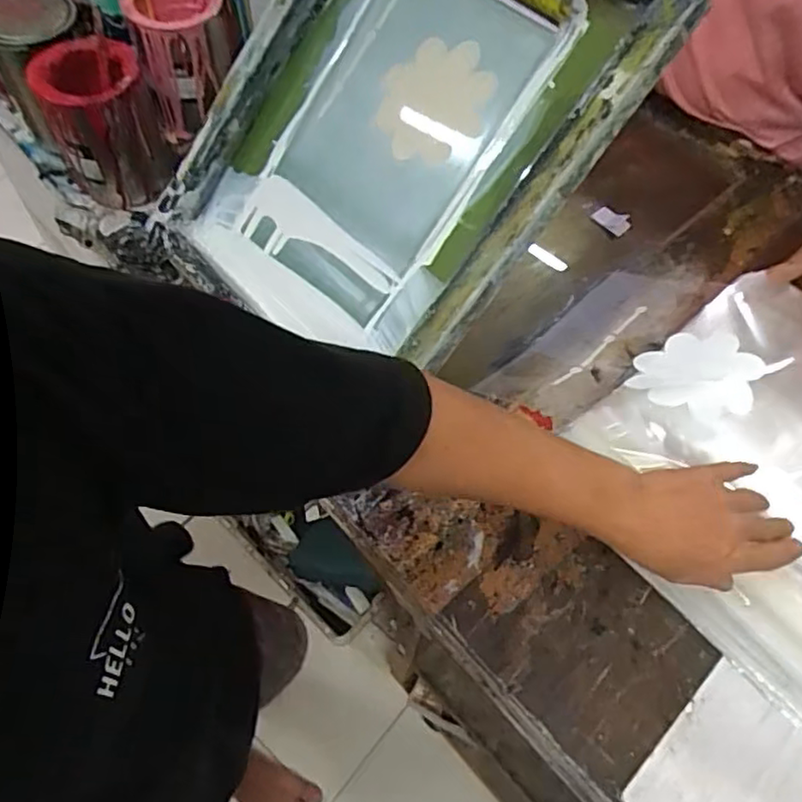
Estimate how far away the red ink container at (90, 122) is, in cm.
77.0
